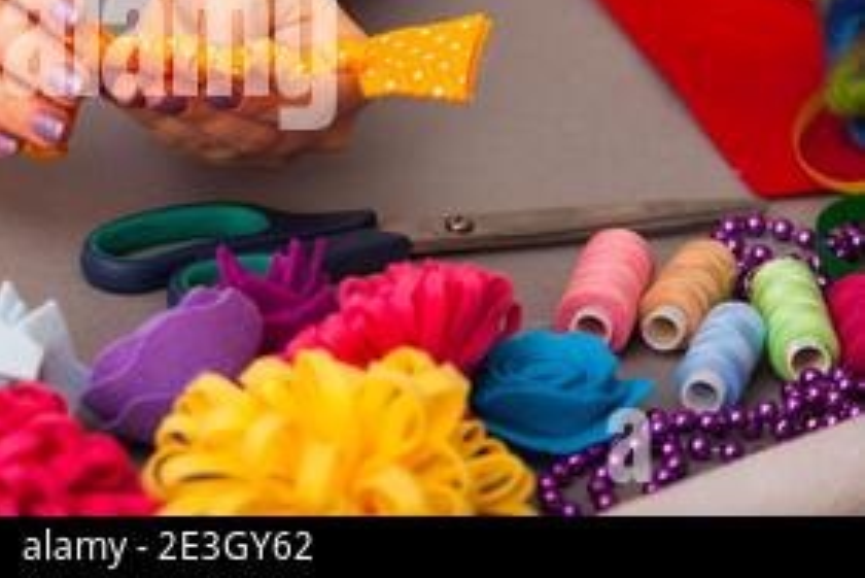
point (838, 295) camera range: 971 mm
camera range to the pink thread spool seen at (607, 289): 967 mm
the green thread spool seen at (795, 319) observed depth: 958 mm
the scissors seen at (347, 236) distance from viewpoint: 992 mm
